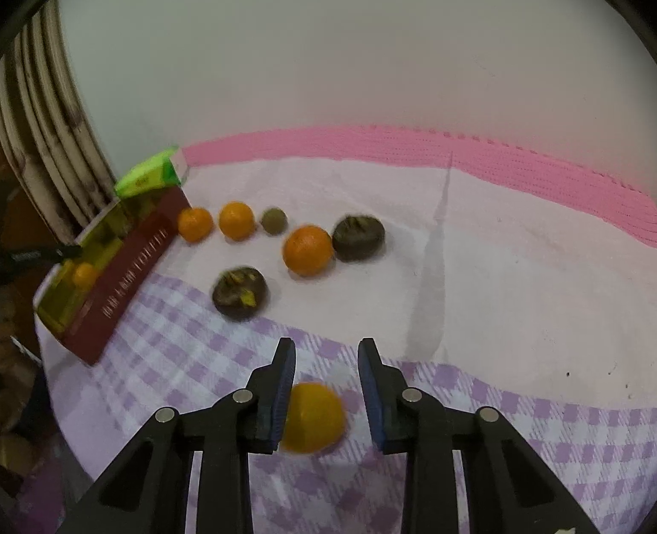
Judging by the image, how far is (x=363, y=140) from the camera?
0.382m

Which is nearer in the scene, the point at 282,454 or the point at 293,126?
the point at 282,454

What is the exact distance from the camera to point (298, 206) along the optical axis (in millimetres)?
275

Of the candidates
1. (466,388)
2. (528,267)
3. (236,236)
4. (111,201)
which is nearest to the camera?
(466,388)

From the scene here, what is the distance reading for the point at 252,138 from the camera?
1.635 ft

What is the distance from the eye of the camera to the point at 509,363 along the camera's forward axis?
0.127m

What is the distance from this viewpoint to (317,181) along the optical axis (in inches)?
12.03

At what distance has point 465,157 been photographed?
0.306m

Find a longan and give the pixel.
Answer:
(273, 220)

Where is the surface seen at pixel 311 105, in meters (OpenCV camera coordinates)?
(-0.031, -0.311, 0.436)

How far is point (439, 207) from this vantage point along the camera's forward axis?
231mm

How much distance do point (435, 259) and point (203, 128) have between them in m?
0.657

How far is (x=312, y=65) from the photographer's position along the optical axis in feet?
1.219

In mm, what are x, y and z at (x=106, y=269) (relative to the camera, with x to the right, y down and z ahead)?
(-214, -1, 187)

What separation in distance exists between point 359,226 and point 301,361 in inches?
4.19

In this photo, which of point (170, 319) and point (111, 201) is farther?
point (111, 201)

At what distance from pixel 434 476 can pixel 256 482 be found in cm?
11.4

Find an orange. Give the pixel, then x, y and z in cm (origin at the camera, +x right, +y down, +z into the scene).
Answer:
(312, 418), at (-0.6, 6.2, 9.5)

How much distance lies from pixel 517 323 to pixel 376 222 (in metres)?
0.131
